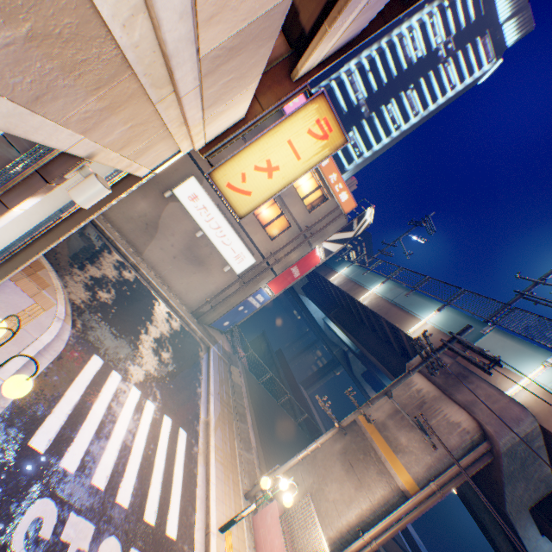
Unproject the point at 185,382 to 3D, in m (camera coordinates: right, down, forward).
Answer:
(-3.79, 4.48, 11.62)

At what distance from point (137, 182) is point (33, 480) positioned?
5.92 metres

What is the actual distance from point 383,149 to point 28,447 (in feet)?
174

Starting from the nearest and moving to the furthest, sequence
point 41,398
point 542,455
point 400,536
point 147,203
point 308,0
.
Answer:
point 308,0
point 41,398
point 542,455
point 147,203
point 400,536

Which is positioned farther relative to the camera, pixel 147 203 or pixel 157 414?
pixel 147 203

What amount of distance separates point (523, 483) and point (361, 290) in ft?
40.8

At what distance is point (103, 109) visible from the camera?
2607 millimetres

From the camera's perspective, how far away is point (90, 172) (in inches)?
141

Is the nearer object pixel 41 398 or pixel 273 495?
pixel 41 398

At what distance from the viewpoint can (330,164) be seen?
17.0 m

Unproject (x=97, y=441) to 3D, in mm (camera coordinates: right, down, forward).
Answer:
(-4106, 3808, 6363)

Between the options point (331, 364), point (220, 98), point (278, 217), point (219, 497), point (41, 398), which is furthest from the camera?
point (331, 364)

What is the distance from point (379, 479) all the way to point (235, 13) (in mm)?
12036

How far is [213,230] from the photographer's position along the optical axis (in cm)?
1639

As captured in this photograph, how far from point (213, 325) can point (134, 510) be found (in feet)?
42.6

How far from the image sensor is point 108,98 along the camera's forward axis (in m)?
2.51

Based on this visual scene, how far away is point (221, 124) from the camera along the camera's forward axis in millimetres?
5363

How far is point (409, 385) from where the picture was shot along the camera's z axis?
11.3m

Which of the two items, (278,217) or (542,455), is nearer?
(542,455)

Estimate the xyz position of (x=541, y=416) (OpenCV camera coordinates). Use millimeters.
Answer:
(8431, 4455, 8773)

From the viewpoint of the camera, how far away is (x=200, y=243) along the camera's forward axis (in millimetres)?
16656

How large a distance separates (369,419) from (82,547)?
28.5 feet

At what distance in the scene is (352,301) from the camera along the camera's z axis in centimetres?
2222
